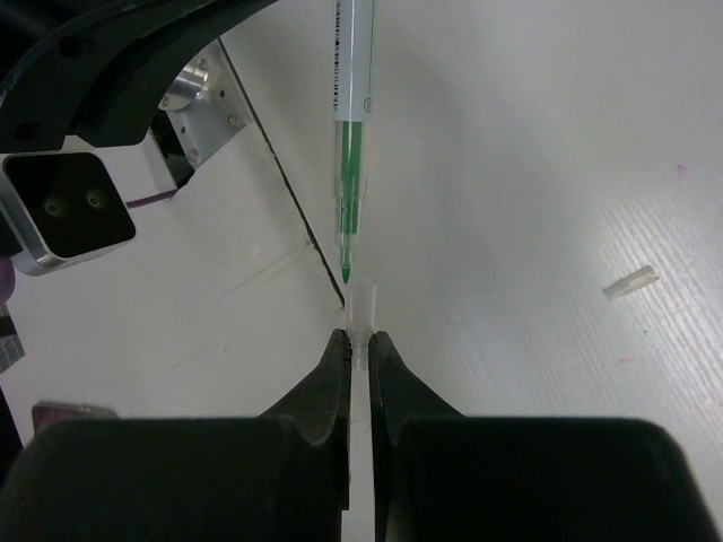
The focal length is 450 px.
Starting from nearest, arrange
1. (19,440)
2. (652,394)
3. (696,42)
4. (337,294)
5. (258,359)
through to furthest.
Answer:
(696,42)
(652,394)
(337,294)
(258,359)
(19,440)

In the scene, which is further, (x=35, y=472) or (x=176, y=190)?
(x=176, y=190)

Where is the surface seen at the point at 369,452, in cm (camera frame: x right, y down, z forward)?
(0.3, 16.0, 39.7)

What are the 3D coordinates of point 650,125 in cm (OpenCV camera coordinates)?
(18.1, -9.5, 28.1)

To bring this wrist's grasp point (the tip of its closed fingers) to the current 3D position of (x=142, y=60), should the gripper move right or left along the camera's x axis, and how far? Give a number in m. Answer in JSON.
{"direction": "left", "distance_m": 0.064}

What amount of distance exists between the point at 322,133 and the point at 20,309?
534 millimetres

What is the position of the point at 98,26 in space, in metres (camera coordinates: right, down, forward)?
(-0.067, -0.062, 0.110)

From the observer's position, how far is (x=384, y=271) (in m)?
0.371

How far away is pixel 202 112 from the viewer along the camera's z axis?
42.6 cm

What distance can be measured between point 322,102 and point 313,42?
5.1cm

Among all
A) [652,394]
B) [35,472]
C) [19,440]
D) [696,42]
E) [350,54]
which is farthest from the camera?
[19,440]

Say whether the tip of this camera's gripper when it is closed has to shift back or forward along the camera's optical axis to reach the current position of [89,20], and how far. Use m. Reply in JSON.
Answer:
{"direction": "back", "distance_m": 0.041}

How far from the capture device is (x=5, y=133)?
0.401 feet

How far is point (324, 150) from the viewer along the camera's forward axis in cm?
38.3

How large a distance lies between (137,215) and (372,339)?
0.452 meters

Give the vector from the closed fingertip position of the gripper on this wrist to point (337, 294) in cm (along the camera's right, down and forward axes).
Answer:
(-2.4, -0.5, 24.4)

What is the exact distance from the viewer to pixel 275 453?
0.119 ft

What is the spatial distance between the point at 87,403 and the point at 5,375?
19.4 centimetres

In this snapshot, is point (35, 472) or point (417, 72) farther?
point (417, 72)

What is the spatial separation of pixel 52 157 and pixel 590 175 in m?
0.302

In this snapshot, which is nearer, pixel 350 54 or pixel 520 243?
pixel 350 54

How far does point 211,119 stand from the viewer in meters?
0.423

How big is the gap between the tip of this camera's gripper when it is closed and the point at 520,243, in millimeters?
213

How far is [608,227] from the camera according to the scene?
297 mm

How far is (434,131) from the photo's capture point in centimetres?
34.0

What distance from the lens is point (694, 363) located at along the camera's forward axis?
0.285m

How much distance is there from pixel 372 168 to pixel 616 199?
0.181 m
